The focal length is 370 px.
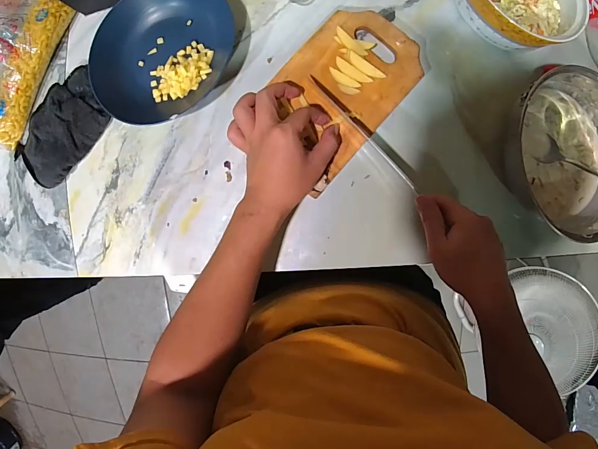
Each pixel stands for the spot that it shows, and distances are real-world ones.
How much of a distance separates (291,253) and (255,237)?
0.10m

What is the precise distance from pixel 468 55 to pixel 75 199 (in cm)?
57.8

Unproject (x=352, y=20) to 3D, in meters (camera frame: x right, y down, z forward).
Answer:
(0.062, -0.251, 0.399)

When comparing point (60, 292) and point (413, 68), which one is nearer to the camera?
point (413, 68)

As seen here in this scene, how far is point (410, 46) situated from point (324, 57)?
0.11 metres

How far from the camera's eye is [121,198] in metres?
0.46

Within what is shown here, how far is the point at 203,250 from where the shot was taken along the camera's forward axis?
0.46m

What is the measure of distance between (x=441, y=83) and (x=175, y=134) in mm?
342

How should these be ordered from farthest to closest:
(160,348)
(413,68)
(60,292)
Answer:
(60,292) → (413,68) → (160,348)

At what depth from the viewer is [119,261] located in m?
0.47

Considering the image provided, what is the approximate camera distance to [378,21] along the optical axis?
15.63 inches

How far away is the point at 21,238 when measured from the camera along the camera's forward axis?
0.48 metres

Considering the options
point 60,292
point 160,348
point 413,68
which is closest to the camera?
point 160,348

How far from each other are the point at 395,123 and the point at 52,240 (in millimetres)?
521

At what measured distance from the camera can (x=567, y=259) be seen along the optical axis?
1.29m

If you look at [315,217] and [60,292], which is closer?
[315,217]

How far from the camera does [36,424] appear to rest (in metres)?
1.65

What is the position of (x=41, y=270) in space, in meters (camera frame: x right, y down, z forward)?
(-0.418, 0.067, 0.487)

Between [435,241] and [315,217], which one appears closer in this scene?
[435,241]

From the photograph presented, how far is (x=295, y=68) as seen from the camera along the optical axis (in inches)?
16.10

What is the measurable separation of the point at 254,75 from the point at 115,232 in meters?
0.28

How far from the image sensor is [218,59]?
15.81 inches

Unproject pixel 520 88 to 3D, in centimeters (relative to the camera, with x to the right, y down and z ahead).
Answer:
(29.5, -19.0, 40.8)
